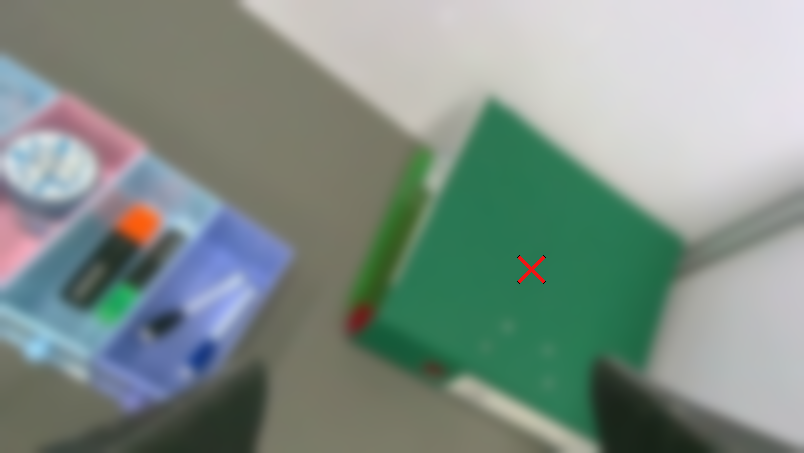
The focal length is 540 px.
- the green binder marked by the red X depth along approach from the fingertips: 31.4 cm.
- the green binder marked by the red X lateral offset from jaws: 10.2 cm right.
